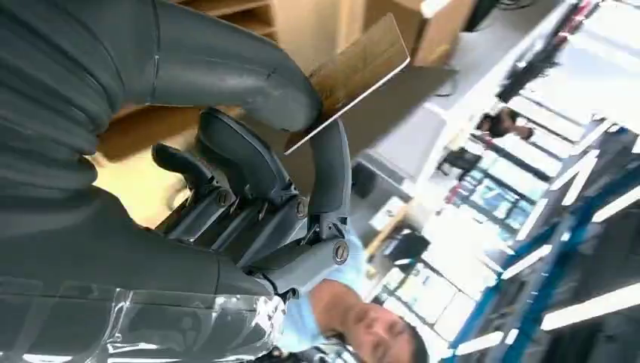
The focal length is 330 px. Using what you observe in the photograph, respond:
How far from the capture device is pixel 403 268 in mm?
2784

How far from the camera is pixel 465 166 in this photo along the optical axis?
4142 millimetres

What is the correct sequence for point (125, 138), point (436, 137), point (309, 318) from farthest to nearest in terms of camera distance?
1. point (309, 318)
2. point (436, 137)
3. point (125, 138)

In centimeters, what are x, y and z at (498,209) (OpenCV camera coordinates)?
(238.6, 34.7, 435.5)

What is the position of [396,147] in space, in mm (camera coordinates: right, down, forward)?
(159, -75, 684)

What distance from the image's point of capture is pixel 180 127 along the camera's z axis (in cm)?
30.4

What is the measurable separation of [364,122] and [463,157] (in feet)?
13.42

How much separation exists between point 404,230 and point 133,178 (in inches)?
100.49

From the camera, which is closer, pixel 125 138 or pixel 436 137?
pixel 125 138

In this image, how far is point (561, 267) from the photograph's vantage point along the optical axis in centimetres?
347.7

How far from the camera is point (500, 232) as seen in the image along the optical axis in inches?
170.69

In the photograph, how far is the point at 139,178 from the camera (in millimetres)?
449

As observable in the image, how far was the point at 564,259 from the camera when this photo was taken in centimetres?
352.1

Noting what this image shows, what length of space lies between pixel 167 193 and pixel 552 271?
4.15 metres

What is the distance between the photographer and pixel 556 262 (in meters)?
3.52

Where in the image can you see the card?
(355, 72)

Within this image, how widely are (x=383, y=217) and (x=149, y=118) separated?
2479 millimetres
